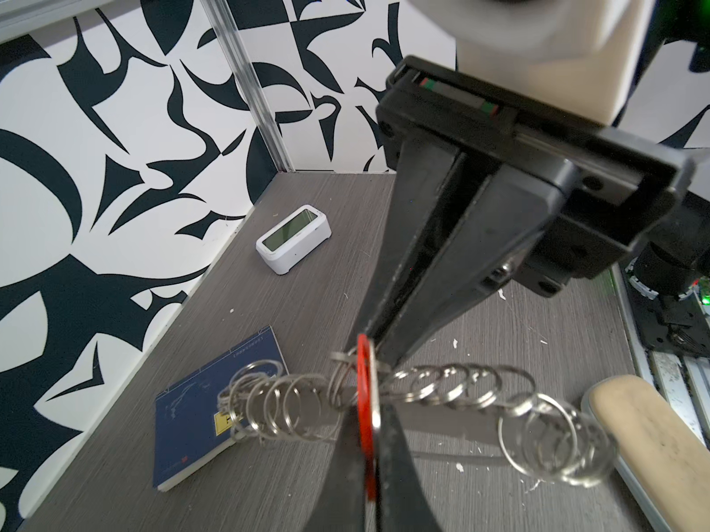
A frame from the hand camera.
> How far does the camera sit from the point at (x=633, y=451)? A rough figure will do. Answer in a sentence.
The depth is 27 cm.
> If you measured straight from the blue booklet seen at (x=189, y=423) to the point at (x=633, y=451) with a ruler, what would you get? A rough figure will do. Tell me briefly.
Just about 51 cm.
> Range to the blue booklet seen at (x=189, y=423)? A rough figure will do. Tell me briefly.
Approximately 42 cm.
